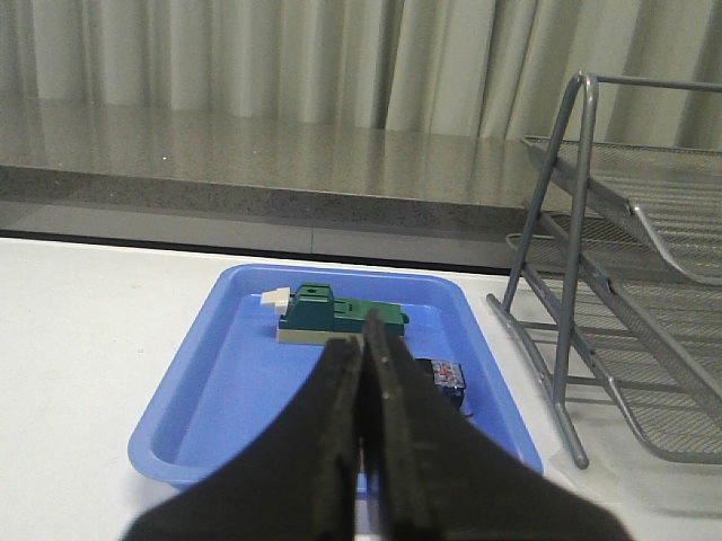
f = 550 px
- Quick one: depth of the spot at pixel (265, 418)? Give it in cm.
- around 42.1 cm
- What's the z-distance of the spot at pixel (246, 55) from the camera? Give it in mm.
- around 1254 mm
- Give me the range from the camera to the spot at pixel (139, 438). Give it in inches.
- around 13.7 in
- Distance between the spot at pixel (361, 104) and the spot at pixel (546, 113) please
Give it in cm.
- around 44.7 cm
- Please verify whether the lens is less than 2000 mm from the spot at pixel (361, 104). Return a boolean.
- true
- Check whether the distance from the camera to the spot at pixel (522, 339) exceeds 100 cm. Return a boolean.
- false
